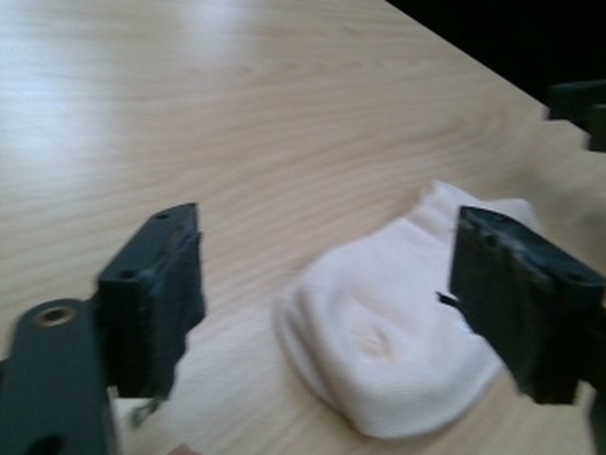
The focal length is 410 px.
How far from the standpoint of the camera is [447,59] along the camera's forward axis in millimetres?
513

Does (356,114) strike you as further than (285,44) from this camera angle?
No

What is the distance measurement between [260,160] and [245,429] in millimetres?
142

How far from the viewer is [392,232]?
8.79 inches

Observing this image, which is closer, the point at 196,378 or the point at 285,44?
the point at 196,378

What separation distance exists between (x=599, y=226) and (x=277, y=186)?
0.27 meters

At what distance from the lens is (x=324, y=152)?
10.13 inches

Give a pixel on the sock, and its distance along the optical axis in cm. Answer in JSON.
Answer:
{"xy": [400, 328], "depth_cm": 17.8}

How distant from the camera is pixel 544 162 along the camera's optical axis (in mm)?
380

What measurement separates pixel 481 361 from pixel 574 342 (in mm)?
114

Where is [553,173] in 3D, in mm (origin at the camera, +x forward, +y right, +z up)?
(371, 222, 48)

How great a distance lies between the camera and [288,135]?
256 millimetres

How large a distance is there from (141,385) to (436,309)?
0.15m

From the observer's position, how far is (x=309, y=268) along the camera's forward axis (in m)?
0.18

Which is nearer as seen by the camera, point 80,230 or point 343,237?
point 80,230

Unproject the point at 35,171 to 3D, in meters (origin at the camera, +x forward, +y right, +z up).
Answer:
(0.166, -0.112, 0.023)

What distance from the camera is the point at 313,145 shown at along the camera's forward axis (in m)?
0.26

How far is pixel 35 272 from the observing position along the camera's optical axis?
0.14m
